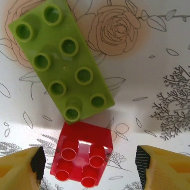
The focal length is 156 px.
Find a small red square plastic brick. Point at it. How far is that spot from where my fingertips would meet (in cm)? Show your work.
Where the fingertips would meet: pixel (90, 153), depth ~ 9.3 cm
Small red square plastic brick: pixel (81, 158), depth ~ 9.2 cm
Ahead = object depth - fingertip depth = 9.2 - 9.3 = -0.1 cm
Right of the fingertips ~ -0.5 cm
Down from the fingertips ~ 0.3 cm
Total distance = sqrt(ahead**2 + right**2 + down**2) = sqrt((-0.1)**2 + (-0.5)**2 + 0.3**2) = 0.6 cm
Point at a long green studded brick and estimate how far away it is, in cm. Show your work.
Position in the image: (61, 64)
Opposite edges: (34, 8), (88, 116)
Apparent span = sqrt((88 - 34)**2 + (116 - 8)**2) = 121 px
Real span ~ 6.3 cm
Distance from the camera = focal length * real span / apparent span = 156 * 6.3 / 121 = 8.1 cm
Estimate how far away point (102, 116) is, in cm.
10.2
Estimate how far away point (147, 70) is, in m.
0.091
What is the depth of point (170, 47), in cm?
8.7
